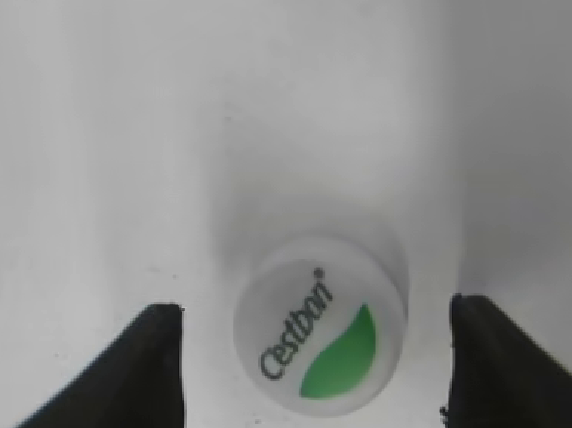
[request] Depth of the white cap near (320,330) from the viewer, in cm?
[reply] 13cm
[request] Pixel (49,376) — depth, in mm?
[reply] 162mm
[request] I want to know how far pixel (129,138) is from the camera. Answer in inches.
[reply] 6in
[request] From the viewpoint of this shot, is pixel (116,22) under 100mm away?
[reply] no
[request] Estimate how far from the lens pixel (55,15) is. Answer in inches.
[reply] 6in
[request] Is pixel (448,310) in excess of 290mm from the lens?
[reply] no
